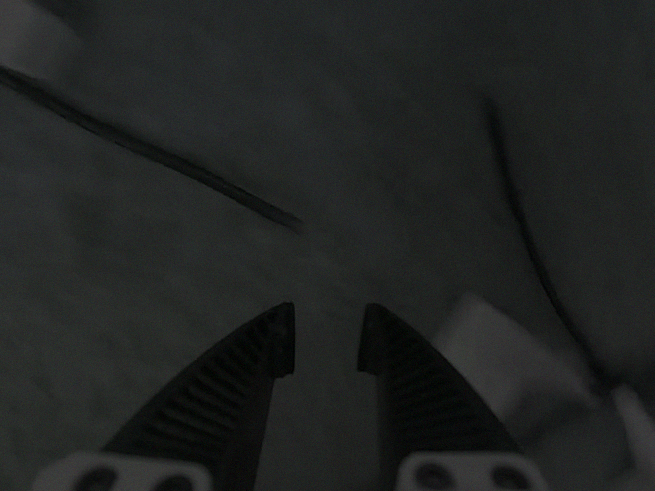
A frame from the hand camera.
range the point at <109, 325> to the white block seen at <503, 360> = 0.16 m
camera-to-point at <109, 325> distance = 0.19 m
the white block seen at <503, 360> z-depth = 0.20 m
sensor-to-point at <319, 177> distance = 0.18 m
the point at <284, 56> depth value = 0.17 m
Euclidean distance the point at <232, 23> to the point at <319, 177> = 0.06 m
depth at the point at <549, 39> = 0.17 m
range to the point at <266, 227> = 0.18 m
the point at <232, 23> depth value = 0.17 m
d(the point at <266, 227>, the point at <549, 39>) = 0.13 m
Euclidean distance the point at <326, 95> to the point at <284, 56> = 0.02 m
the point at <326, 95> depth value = 0.17 m
